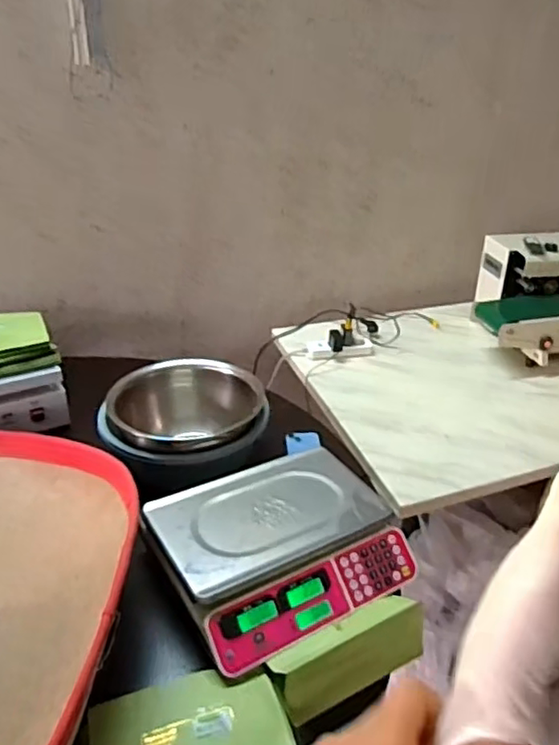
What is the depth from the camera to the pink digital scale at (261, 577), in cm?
100.8
